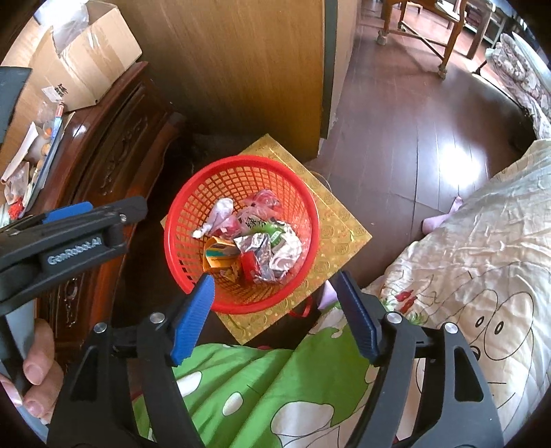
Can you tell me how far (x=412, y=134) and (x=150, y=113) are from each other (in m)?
0.878

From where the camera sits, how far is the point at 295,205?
314 mm

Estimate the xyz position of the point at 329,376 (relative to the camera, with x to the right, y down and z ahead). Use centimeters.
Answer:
(6.2, 18.4, 19.4)

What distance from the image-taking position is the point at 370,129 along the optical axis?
673 millimetres

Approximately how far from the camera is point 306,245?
0.272m

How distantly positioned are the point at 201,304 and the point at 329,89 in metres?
0.462

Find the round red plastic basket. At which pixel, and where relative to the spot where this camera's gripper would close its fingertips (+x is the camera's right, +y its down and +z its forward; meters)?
(241, 227), offset (-0.061, -0.024, 0.234)

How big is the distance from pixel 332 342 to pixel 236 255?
0.212 m

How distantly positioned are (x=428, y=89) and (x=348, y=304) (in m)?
1.184

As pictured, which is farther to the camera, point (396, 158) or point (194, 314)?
point (396, 158)

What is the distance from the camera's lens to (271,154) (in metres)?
0.499

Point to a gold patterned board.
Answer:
(344, 241)

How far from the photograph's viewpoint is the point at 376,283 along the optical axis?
0.411m

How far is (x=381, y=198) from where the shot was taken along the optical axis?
59.9 cm

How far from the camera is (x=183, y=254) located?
295 millimetres

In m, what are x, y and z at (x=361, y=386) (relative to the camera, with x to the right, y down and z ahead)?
(0.082, 0.160, 0.146)

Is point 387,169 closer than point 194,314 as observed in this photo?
No

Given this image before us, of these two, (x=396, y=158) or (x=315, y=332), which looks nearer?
(x=315, y=332)

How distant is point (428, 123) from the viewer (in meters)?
0.649
